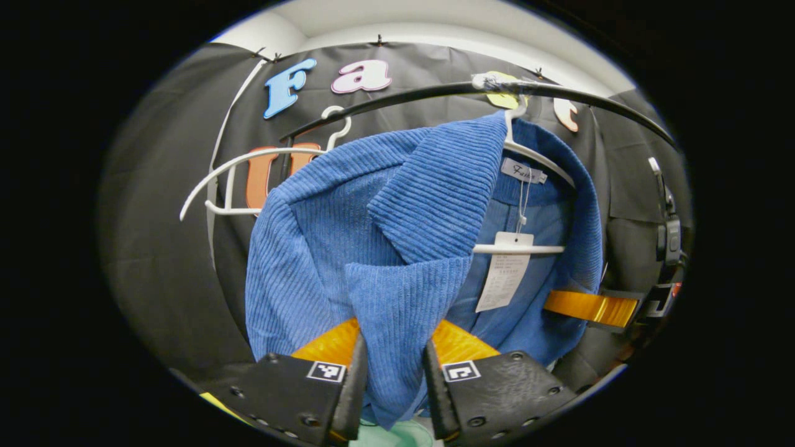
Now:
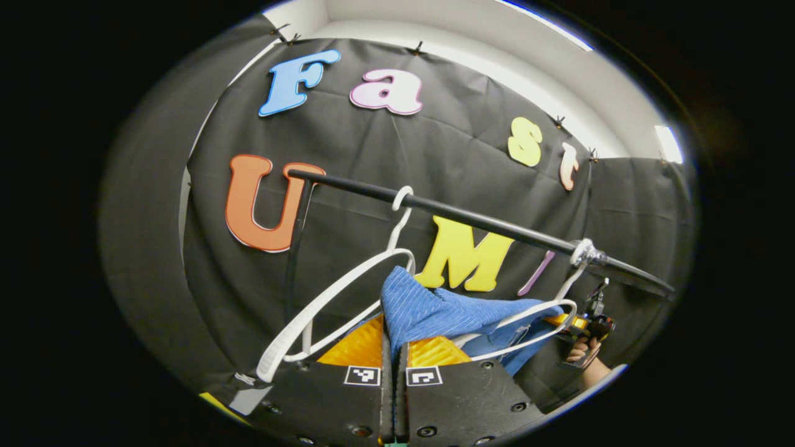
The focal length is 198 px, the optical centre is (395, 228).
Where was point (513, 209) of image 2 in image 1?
hidden
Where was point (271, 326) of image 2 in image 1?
hidden
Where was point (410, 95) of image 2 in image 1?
[380, 75]
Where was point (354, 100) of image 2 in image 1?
[335, 89]
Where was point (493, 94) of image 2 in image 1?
[458, 58]
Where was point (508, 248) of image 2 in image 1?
hidden
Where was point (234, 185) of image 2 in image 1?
[251, 172]
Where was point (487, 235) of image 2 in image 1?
hidden
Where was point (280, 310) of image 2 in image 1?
hidden
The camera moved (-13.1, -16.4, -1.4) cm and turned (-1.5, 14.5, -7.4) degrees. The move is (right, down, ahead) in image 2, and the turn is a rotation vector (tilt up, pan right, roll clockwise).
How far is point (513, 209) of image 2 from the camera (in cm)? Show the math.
In image 1: hidden, so can't triangulate
Depth by eye: about 58.0 cm
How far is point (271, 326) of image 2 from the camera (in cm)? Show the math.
In image 1: hidden, so can't triangulate
Depth by eye: about 52.0 cm
